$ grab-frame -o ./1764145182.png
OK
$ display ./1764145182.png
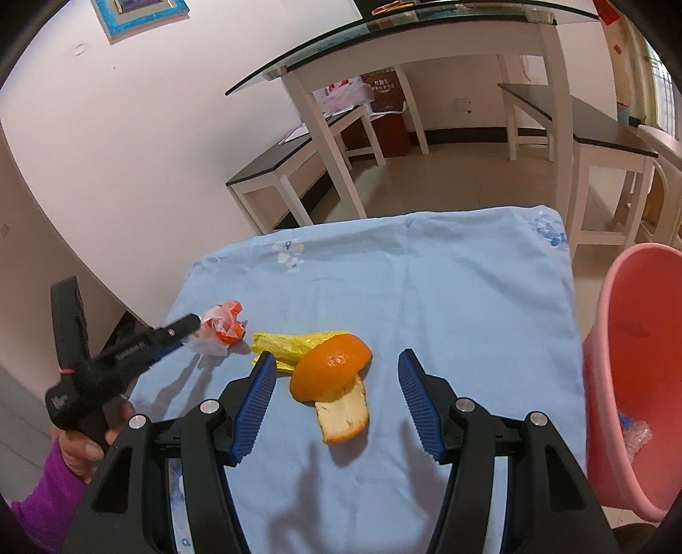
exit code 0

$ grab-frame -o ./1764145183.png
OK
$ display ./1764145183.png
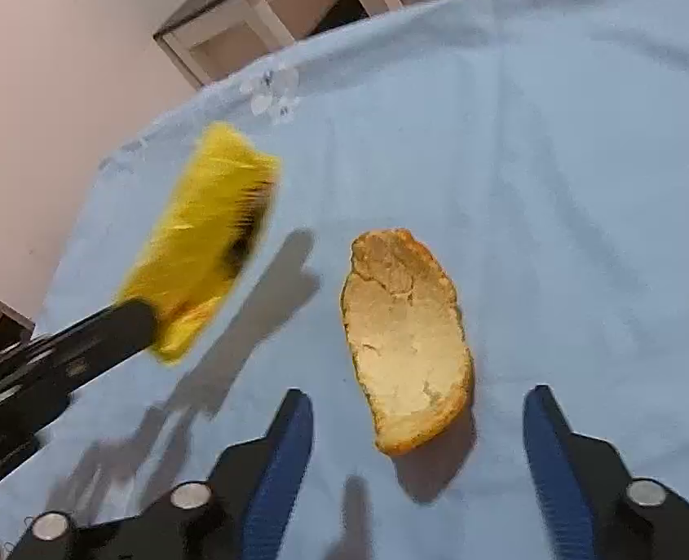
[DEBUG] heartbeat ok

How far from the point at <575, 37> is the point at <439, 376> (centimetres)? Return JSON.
{"value_cm": 16.8}
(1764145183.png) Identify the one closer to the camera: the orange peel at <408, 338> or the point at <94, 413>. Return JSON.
{"value": "orange peel at <408, 338>"}
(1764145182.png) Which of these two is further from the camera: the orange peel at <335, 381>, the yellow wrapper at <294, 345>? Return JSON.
{"value": "yellow wrapper"}
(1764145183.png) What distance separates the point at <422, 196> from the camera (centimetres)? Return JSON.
{"value_cm": 19.6}
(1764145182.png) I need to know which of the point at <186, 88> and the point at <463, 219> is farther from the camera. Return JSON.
{"value": "point at <186, 88>"}
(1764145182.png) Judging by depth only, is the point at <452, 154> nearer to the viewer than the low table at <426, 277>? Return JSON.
{"value": false}
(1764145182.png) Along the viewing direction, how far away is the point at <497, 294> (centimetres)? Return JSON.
{"value_cm": 18.4}
